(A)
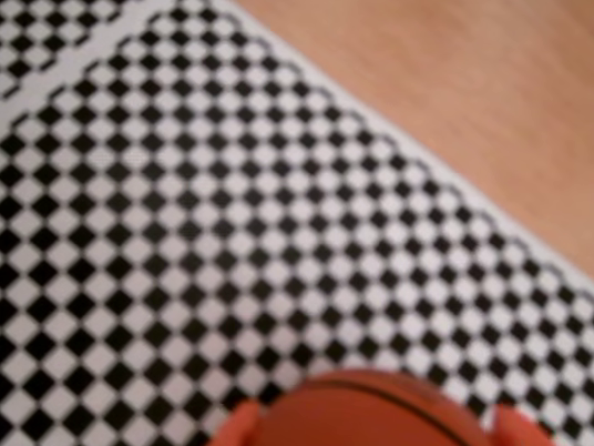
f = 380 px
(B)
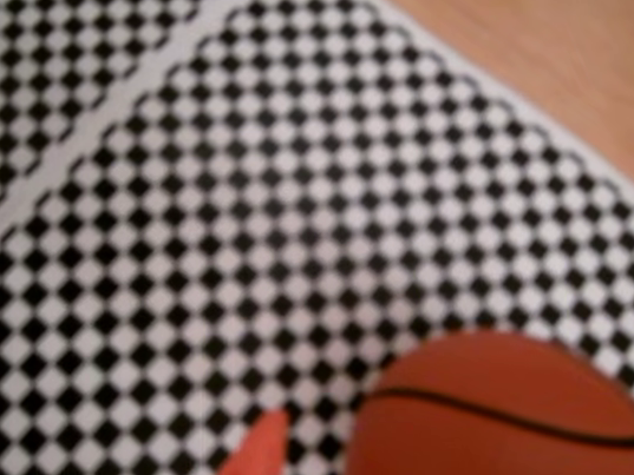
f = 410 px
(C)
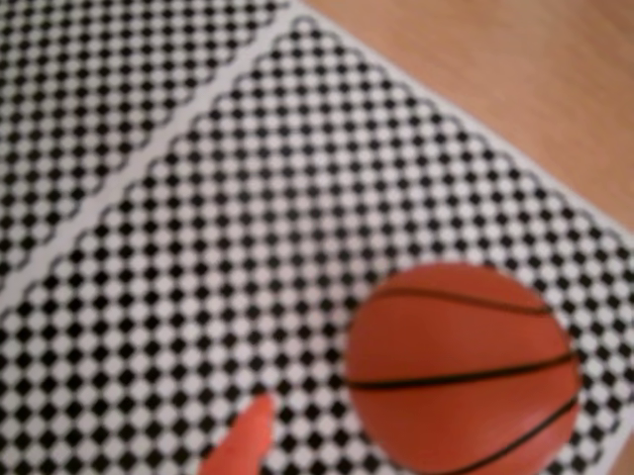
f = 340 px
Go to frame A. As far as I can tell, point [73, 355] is 9.6 centimeters from the camera.
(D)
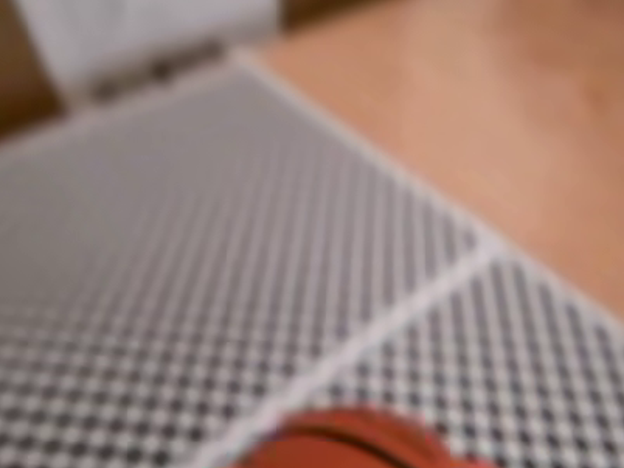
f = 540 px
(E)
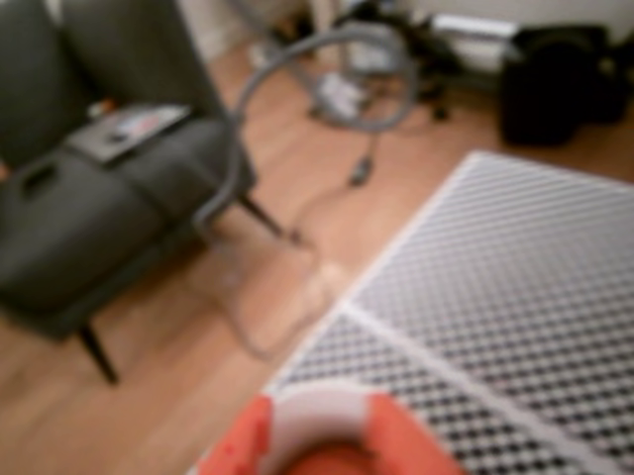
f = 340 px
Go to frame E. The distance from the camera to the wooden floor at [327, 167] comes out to 113.6 centimeters.
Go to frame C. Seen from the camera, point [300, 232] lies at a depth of 14.1 centimeters.
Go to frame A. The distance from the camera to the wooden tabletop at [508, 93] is 13.1 centimeters.
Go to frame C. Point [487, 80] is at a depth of 15.8 centimeters.
